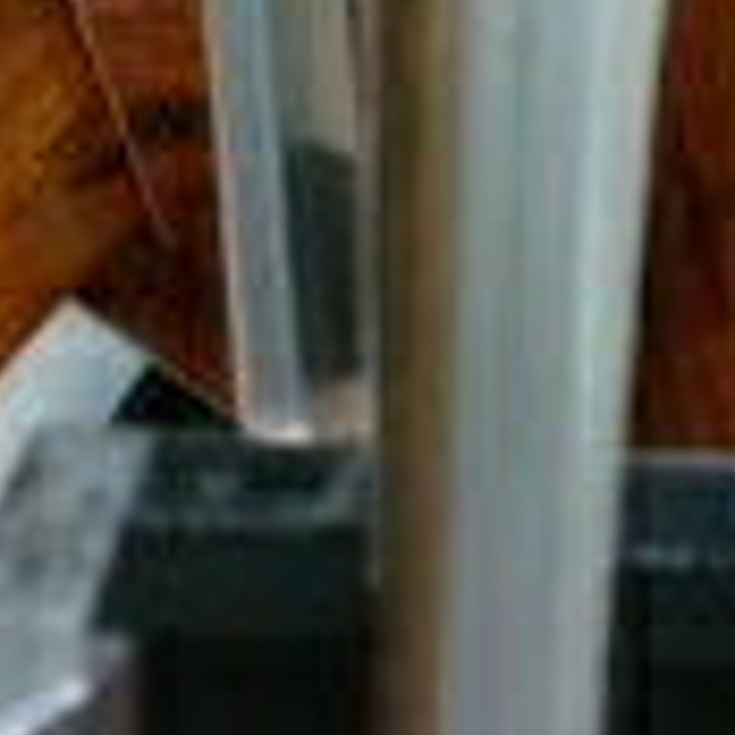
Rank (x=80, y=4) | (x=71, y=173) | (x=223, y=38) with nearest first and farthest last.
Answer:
(x=223, y=38) → (x=80, y=4) → (x=71, y=173)

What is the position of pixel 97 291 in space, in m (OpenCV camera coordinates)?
(-0.081, -0.023, 0.384)

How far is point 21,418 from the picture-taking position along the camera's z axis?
431mm

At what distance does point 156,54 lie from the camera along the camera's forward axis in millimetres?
290

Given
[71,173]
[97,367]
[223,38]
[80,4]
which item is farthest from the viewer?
[97,367]

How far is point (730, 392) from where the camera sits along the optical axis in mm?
269

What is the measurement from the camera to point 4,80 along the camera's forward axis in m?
0.284

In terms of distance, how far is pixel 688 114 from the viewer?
269 millimetres

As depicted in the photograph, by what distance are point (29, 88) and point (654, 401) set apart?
0.168 meters

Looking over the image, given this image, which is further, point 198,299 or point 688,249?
point 198,299

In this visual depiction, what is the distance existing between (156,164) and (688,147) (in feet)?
0.444

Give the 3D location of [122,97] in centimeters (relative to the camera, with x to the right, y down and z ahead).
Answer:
(-5.8, -6.4, 30.3)

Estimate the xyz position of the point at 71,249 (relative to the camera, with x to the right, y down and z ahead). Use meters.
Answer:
(-0.083, -0.033, 0.359)

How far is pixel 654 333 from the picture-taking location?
12.47 inches

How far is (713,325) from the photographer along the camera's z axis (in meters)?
0.273

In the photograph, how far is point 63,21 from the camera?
288 mm

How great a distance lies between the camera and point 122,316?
15.09 inches

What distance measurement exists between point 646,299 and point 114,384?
0.237 meters

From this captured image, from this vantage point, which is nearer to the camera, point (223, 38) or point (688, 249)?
point (223, 38)

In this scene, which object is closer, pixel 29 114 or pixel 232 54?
pixel 232 54

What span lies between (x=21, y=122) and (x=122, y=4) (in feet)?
0.139

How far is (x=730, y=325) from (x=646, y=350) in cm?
6.3

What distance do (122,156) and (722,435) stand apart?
0.579 feet
